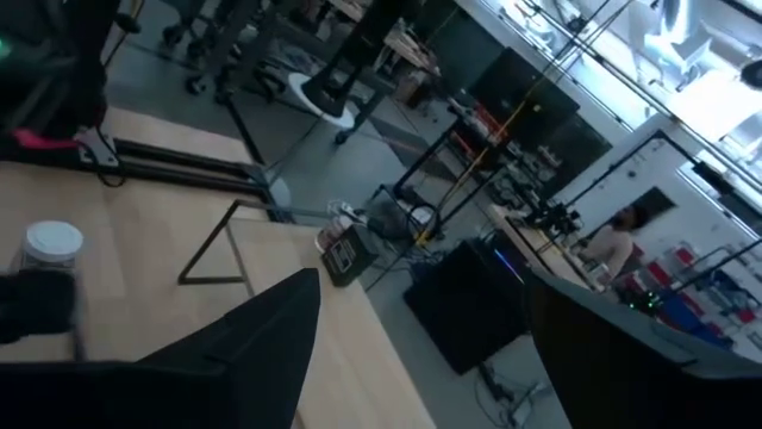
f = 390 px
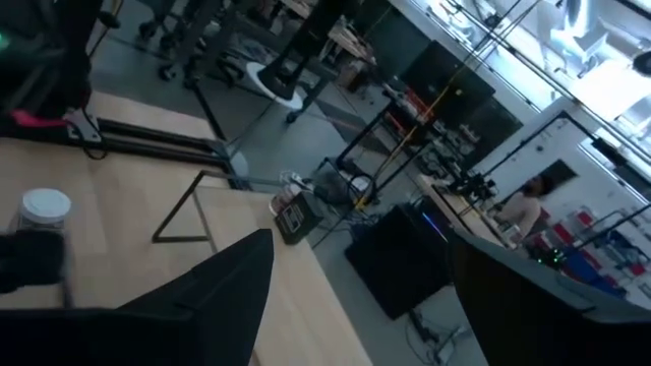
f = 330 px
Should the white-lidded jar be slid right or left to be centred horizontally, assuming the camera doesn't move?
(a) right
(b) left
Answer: a
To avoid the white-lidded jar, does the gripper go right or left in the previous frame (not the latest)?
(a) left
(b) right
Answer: b
